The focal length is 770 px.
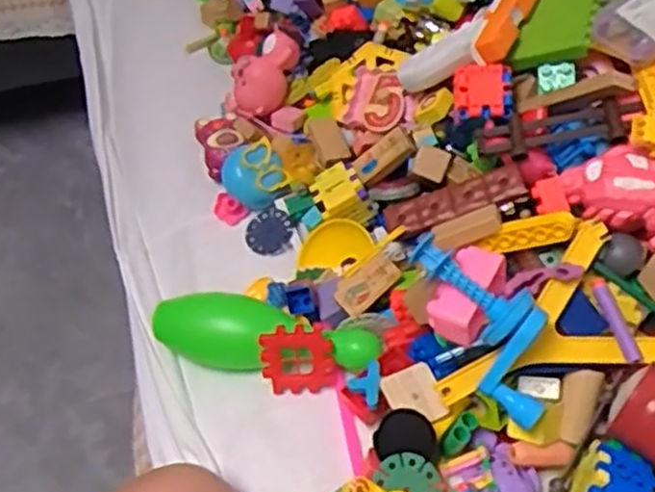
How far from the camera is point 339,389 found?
66.3 cm

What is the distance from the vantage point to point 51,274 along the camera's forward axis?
1.368m

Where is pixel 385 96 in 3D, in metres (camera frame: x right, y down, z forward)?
(0.058, -0.149, 0.764)

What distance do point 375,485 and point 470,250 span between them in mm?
199

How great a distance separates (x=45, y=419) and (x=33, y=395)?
0.048 m

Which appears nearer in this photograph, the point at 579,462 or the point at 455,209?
the point at 579,462

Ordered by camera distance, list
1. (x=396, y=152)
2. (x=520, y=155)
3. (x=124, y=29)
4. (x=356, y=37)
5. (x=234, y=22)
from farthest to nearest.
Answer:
1. (x=124, y=29)
2. (x=234, y=22)
3. (x=356, y=37)
4. (x=396, y=152)
5. (x=520, y=155)

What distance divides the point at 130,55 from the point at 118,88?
60mm

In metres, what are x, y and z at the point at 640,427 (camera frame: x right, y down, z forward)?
(0.222, 0.128, 0.555)

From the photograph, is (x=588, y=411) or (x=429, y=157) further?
(x=429, y=157)

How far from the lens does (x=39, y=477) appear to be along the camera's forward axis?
1078 mm

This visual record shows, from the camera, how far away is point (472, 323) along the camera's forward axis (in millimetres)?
596

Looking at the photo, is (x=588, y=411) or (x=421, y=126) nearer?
(x=588, y=411)

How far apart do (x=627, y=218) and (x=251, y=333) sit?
328 millimetres

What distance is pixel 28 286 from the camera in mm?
1364

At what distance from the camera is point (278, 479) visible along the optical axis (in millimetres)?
614

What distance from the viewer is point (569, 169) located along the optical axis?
658mm

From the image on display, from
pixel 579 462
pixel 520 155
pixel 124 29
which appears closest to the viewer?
pixel 579 462

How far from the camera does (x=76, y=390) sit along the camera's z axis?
115.9 centimetres

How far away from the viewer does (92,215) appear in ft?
4.557

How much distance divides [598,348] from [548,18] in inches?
12.41

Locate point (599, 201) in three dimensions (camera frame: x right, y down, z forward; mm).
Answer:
(220, -36, 627)

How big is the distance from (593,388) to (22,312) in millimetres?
1014
